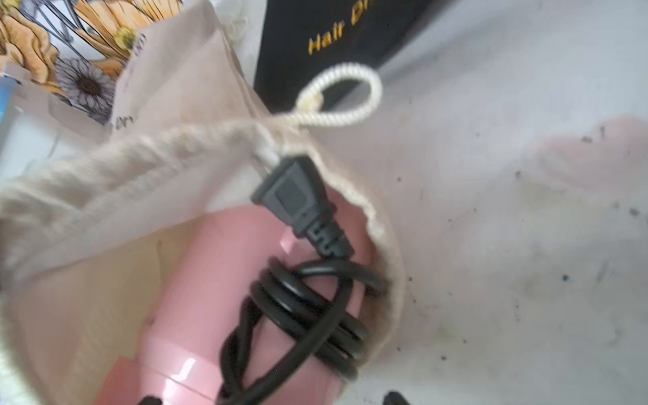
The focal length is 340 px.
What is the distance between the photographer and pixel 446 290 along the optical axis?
0.167 m

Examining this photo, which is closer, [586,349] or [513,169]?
[586,349]

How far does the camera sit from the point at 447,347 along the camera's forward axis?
15.9 centimetres

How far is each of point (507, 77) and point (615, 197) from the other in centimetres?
6.9

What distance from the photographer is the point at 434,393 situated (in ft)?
0.509

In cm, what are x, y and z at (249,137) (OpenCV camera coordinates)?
(-2.4, -1.9, 10.5)

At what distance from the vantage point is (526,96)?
0.176 metres

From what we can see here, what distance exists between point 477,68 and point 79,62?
0.659 metres

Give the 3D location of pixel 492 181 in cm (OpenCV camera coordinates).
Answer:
(7.5, -0.8, 17.2)

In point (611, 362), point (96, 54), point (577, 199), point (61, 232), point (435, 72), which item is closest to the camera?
point (61, 232)

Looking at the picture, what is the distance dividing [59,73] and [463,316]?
75.2cm

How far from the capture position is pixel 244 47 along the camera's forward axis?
36.6 centimetres

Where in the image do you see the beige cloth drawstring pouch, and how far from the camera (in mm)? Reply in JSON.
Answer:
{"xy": [85, 179], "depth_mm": 86}

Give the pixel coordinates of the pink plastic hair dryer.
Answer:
[211,292]

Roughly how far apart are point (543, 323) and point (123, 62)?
0.678m

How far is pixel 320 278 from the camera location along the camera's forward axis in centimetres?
11.0

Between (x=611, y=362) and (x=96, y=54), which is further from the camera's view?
(x=96, y=54)

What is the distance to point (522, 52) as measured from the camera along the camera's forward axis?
0.184m

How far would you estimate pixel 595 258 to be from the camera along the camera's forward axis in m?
0.142
